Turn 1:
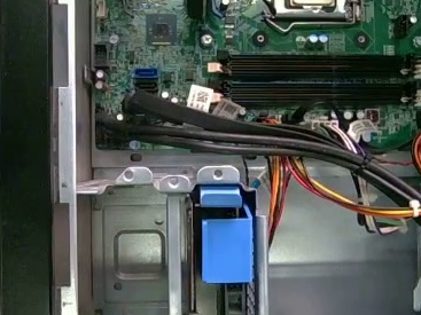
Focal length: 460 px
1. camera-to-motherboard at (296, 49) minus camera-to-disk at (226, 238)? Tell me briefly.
14.6cm more distance.
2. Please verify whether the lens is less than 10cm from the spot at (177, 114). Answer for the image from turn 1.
No
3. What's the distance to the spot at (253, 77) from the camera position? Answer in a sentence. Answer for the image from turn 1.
I'd estimate 32.0cm.
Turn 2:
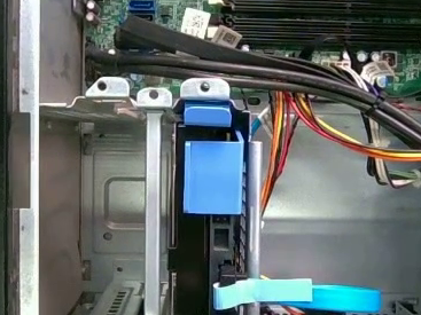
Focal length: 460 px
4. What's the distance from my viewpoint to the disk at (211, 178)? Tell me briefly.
Close to 16.1cm.
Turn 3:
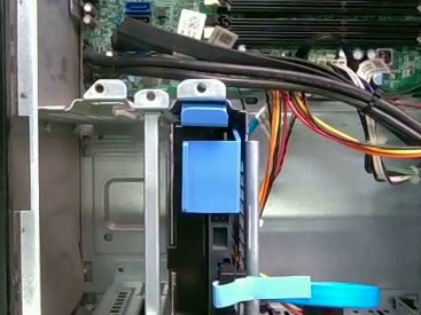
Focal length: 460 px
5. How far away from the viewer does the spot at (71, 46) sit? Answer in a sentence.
That's 27.5cm.
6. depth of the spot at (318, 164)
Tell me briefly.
Looks like 32.2cm.
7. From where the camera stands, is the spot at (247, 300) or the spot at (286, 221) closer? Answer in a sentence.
The spot at (247, 300) is in front.
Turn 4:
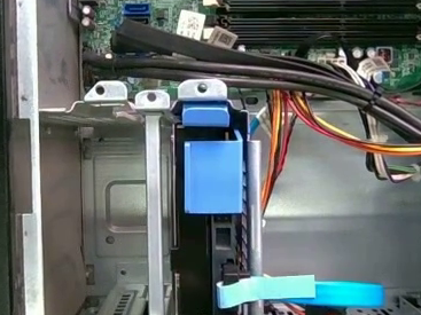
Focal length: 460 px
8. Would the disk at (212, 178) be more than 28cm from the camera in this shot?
No
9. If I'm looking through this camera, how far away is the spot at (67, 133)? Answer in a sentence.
Its depth is about 27.6cm.
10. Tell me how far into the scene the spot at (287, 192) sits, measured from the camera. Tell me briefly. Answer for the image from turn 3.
Looks like 32.1cm.
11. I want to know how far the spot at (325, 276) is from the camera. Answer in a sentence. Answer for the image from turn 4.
I'd estimate 32.2cm.
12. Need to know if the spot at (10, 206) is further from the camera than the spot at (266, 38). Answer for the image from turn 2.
No
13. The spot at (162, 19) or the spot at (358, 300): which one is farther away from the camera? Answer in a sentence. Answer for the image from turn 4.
It's the spot at (162, 19).
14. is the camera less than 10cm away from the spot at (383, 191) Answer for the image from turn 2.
No
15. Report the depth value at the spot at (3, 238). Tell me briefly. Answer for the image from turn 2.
Depth: 14.4cm.
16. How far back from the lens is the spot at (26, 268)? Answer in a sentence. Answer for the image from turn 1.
That's 16.3cm.
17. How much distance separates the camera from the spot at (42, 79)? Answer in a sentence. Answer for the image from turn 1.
Its depth is about 16.4cm.
